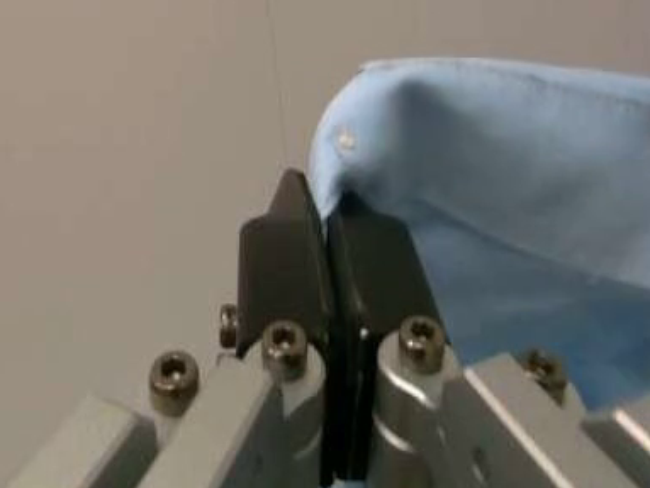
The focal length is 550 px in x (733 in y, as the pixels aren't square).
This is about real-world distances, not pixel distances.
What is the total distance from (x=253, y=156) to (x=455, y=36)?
255 mm

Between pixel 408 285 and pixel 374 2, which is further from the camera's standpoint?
pixel 374 2

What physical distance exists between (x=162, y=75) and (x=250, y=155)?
0.118 m

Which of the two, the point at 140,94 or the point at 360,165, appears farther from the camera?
the point at 140,94

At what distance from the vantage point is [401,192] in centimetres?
14.9

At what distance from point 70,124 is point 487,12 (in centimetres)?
48.1

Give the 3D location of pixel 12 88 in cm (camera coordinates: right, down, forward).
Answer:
(-33.1, -12.3, 54.9)

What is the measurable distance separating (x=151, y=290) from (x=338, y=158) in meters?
0.540

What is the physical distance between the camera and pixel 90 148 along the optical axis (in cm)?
58.3

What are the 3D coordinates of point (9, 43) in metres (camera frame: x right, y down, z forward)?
(-0.330, -0.157, 0.538)

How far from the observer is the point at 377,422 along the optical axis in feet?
0.338

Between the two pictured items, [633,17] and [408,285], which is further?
[633,17]

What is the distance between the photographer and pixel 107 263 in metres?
0.616

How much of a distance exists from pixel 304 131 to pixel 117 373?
310 mm

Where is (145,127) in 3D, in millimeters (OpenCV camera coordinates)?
(-199, -96, 592)

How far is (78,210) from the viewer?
0.594 metres

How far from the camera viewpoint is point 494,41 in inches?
26.20

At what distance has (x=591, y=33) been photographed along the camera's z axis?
0.695 metres

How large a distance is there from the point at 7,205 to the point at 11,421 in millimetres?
201

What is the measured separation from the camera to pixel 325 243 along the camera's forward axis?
0.435 feet

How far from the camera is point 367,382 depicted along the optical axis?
0.347 ft
